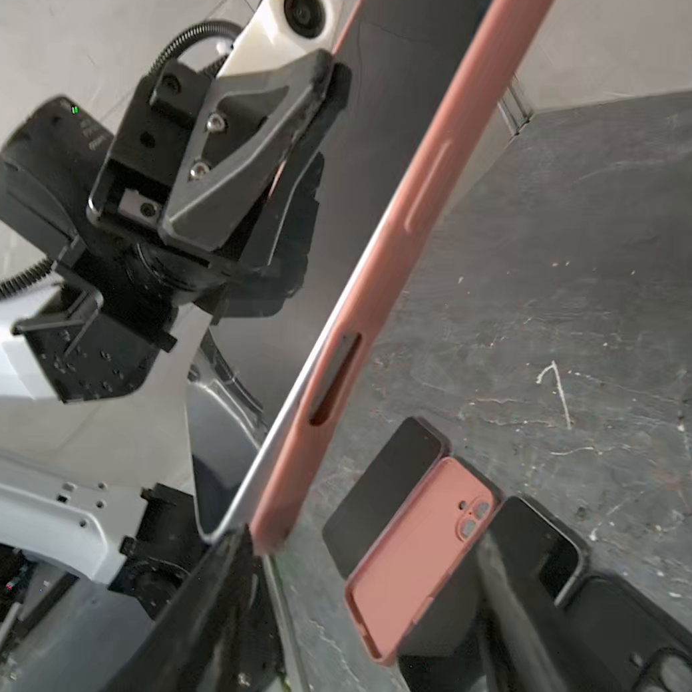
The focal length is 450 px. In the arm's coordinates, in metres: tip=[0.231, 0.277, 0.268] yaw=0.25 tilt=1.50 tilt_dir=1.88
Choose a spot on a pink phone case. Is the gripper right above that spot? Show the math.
Pink phone case: at (442, 172)
Where the gripper would land: below the picture
Gap right in the picture ≈ 0.052 m
Gap up in the picture ≈ 0.034 m
Picture right, in the arm's axes = (cos(yaw), sin(yaw)) = (cos(0.25), sin(0.25)) = (0.969, 0.247)
Picture up, in the arm's axes = (-sin(yaw), cos(yaw)) = (-0.247, 0.969)
Move = gap right × picture right + gap up × picture up = 0.052 × (0.969, 0.247) + 0.034 × (-0.247, 0.969) = (0.042, 0.046) m
New position = tip + move = (0.231, 0.277) + (0.042, 0.046) = (0.273, 0.323) m
Length of the move = √(0.042² + 0.046²) = 0.062 m
Lined up (within 0.02 m)? 0.062 ≥ 0.02, so no
